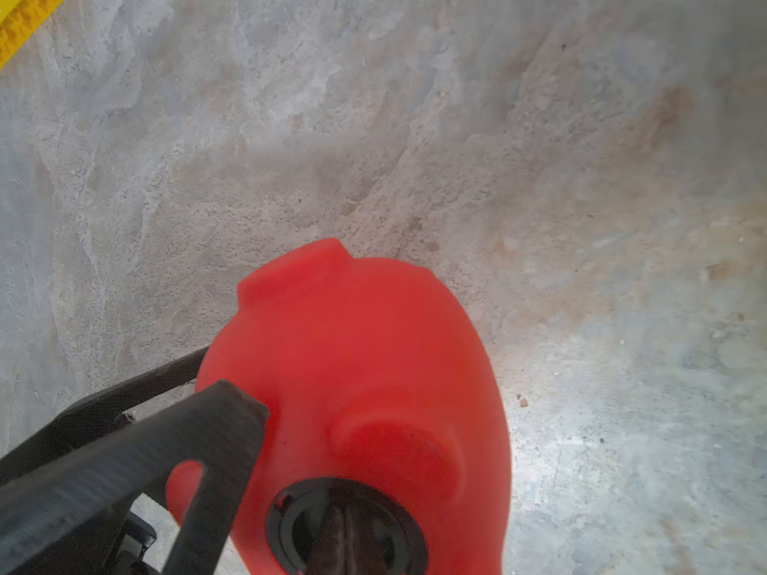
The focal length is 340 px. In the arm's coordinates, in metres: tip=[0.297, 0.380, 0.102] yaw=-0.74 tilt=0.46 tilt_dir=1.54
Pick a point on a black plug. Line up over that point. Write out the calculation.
Black plug: pixel (288, 525)
Going straight down, the gripper lands at: (398, 403)
Error right in the picture ≈ -0.013 m
Error up in the picture ≈ 0.002 m
Picture right, in the arm's axes = (cos(yaw), sin(yaw)) = (cos(-0.74), sin(-0.74)) = (0.738, -0.674)
Picture up, in the arm's axes = (-sin(yaw), cos(yaw)) = (0.674, 0.738)
Move = error right × picture right + error up × picture up = -0.013 × (0.738, -0.674) + 0.002 × (0.674, 0.738) = (-0.008, 0.010) m
Goal = tip + move = (0.297, 0.380) + (-0.008, 0.010) = (0.289, 0.390) m
Length of the move = √((-0.008)² + 0.010²) = 0.013 m
Lined up already (within 0.02 m)? 0.013 < 0.02, so yes
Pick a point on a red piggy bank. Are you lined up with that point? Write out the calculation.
Red piggy bank: pixel (362, 368)
Going straight down, the gripper lands at: (398, 403)
Error right in the picture ≈ 0.006 m (as if seen from straight overhead; perspective puts the point's pixel left of the landing spot)
Error up in the picture ≈ 0.042 m
Picture right, in the arm's axes = (cos(yaw), sin(yaw)) = (cos(-0.74), sin(-0.74)) = (0.738, -0.674)
Picture up, in the arm's axes = (-sin(yaw), cos(yaw)) = (0.674, 0.738)
Move = error right × picture right + error up × picture up = 0.006 × (0.738, -0.674) + 0.042 × (0.674, 0.738) = (0.033, 0.027) m
Goal = tip + move = (0.297, 0.380) + (0.033, 0.027) = (0.330, 0.407) m
Length of the move = √(0.033² + 0.027²) = 0.043 m
Lined up (within 0.02 m)? 0.043 ≥ 0.02, so no
